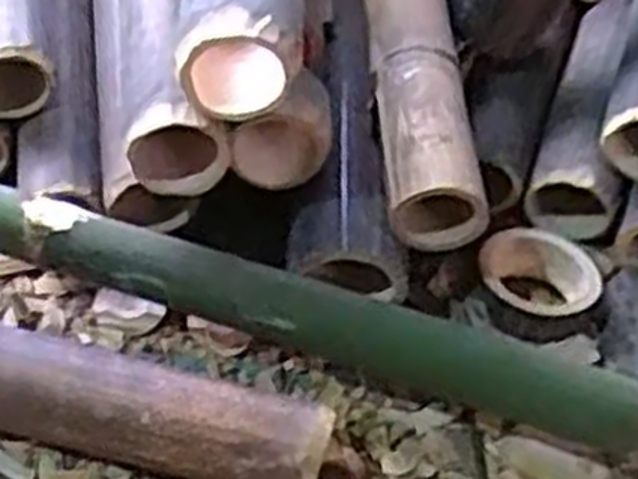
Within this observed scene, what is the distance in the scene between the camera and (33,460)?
603mm

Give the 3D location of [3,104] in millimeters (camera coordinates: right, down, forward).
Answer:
(-208, -91, 685)

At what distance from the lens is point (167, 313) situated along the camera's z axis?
26.38 inches

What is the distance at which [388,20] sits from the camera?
2.340ft

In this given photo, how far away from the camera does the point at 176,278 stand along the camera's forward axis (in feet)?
2.039

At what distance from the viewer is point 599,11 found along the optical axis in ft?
2.745

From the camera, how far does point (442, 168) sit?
62.6 centimetres

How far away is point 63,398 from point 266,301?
132 millimetres

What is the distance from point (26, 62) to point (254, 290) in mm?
212

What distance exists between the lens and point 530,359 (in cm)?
62.5

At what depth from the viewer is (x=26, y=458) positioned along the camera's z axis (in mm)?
604

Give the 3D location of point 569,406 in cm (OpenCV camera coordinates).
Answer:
(13.5, 9.3, 63.2)

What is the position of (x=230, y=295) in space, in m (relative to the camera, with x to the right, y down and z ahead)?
(-0.052, 0.033, 0.625)

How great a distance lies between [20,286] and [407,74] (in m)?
0.277

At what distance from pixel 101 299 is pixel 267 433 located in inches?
6.48

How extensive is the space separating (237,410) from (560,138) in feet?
1.004

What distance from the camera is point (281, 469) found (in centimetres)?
57.5
